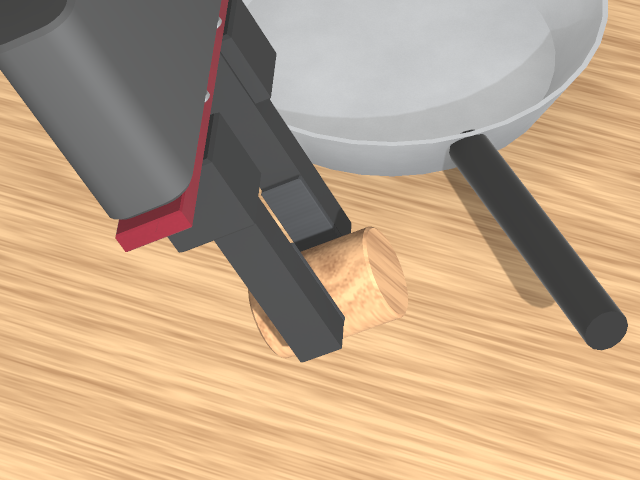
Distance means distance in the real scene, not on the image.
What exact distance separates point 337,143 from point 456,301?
0.104 metres

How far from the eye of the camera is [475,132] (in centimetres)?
120.4

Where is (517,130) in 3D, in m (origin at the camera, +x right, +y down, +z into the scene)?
(0.105, -0.058, 1.239)

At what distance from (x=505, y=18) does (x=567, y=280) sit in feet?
0.904

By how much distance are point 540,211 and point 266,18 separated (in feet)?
0.858

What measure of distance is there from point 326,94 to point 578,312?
0.264m

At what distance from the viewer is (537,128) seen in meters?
1.271

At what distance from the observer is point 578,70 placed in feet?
4.055

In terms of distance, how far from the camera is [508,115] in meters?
1.273

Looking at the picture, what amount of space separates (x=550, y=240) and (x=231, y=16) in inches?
19.78

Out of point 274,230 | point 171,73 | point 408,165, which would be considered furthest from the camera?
point 408,165

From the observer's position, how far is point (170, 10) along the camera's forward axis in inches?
23.57

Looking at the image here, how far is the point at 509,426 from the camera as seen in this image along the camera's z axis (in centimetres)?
112.3

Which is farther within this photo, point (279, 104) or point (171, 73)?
point (279, 104)

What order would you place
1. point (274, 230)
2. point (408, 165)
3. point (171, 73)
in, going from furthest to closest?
point (408, 165) → point (274, 230) → point (171, 73)

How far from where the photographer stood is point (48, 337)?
3.842 ft

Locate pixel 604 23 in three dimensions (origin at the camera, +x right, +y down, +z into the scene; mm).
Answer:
(155, -118, 1262)

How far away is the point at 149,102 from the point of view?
1.858 ft

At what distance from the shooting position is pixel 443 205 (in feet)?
4.038

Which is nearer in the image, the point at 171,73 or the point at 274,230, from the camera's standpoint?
the point at 171,73

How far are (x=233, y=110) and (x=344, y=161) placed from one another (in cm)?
58.4

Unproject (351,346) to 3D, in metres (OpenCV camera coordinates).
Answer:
(0.016, 0.053, 1.162)

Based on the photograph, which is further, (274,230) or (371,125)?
(371,125)
